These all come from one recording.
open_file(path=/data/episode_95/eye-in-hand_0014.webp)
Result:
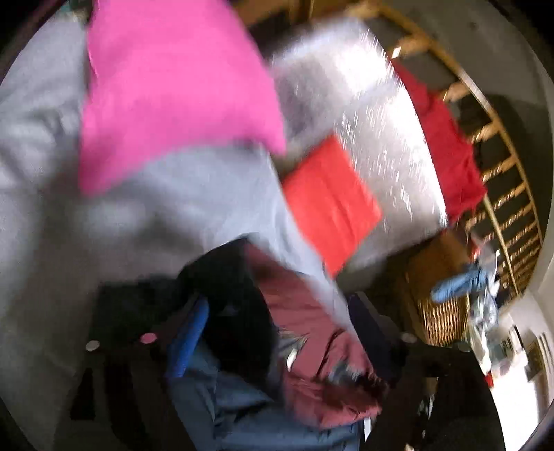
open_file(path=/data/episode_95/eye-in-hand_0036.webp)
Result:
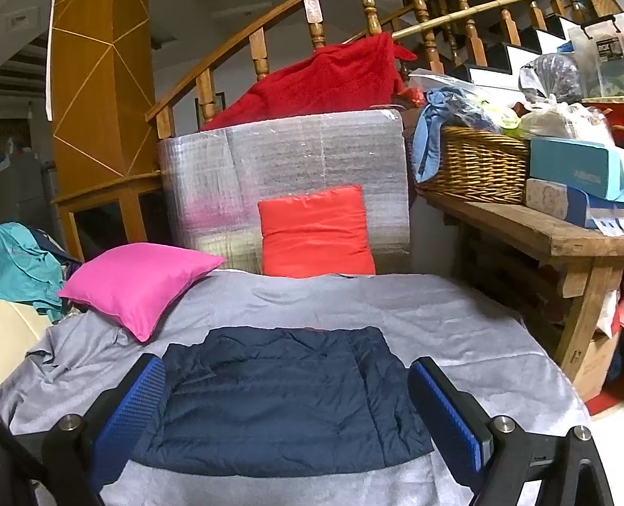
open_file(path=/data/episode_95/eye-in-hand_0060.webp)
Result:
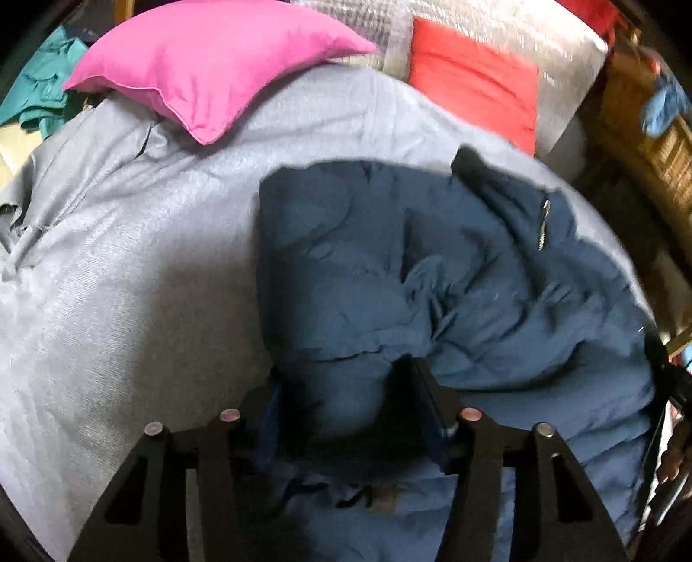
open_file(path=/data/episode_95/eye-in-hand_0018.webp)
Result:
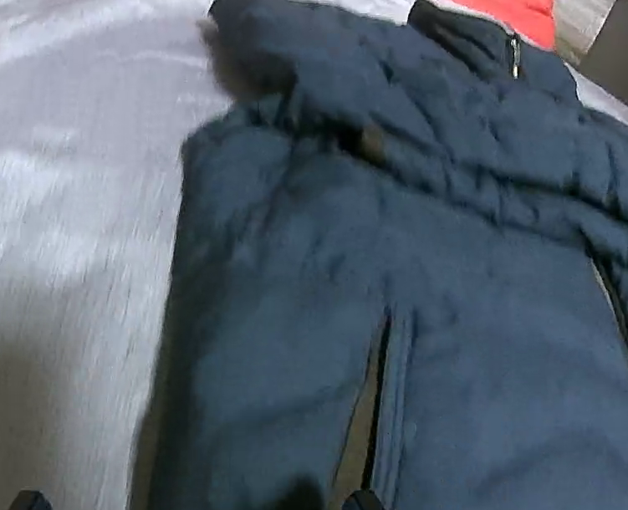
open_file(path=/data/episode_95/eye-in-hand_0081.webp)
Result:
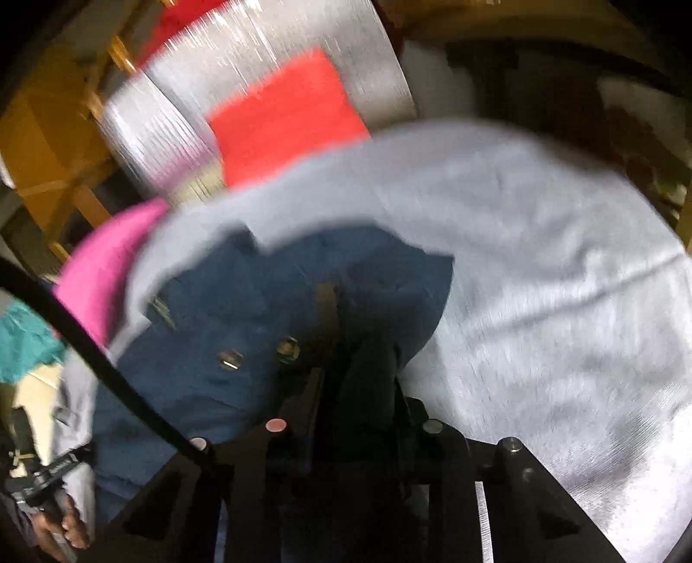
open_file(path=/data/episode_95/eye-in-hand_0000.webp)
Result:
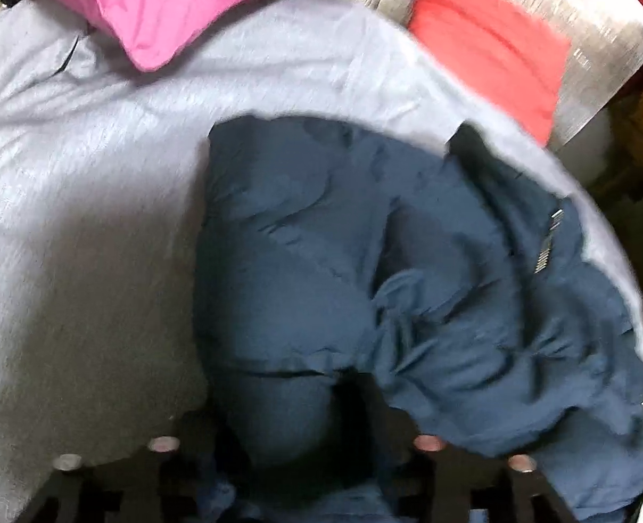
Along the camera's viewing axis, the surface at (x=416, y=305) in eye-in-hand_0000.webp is 14 centimeters out.
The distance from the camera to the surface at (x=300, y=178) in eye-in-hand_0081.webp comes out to 46 centimeters.
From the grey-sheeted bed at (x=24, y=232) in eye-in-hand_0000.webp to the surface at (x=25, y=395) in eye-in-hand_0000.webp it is 9 centimeters.
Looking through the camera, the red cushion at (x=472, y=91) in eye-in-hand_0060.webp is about 45 centimeters away.
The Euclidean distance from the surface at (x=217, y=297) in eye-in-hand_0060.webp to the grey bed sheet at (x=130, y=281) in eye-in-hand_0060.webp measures 7 centimeters.
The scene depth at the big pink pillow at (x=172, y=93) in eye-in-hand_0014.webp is 13 centimeters.
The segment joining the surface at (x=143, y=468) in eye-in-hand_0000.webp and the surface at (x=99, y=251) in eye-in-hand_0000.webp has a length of 12 centimeters.
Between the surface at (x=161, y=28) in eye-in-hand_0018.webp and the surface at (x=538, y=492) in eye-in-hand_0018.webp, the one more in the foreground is the surface at (x=538, y=492) in eye-in-hand_0018.webp.
